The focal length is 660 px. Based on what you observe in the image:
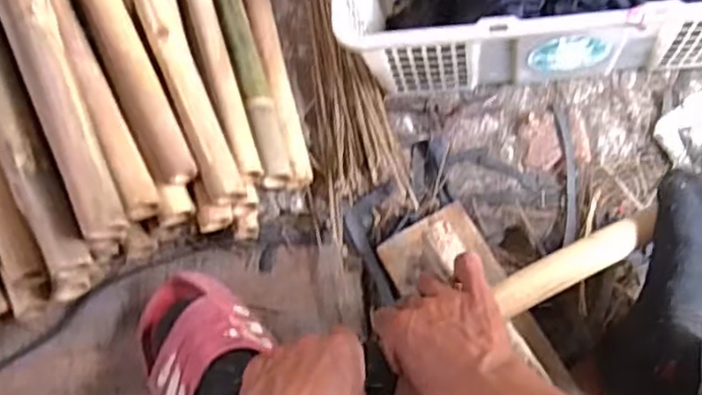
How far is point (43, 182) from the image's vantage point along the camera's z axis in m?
0.68

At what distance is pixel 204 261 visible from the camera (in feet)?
2.51

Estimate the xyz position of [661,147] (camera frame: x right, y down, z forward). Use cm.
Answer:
(35.0, -5.3, 68.4)

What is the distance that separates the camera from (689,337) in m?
0.51

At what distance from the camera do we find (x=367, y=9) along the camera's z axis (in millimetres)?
723

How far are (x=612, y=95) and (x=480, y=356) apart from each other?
0.39 metres

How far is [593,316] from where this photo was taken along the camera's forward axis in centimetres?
65.9

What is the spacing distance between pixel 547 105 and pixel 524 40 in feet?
0.38

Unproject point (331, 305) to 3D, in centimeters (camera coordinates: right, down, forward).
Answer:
(-1.2, 10.8, 71.9)

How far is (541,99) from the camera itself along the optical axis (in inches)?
28.69

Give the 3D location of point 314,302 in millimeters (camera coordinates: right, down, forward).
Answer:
(-29, 105, 725)

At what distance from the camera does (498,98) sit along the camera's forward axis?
2.437 feet

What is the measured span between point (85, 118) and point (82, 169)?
0.06 meters

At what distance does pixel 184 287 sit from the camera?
741 millimetres

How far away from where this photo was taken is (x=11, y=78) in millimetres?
718
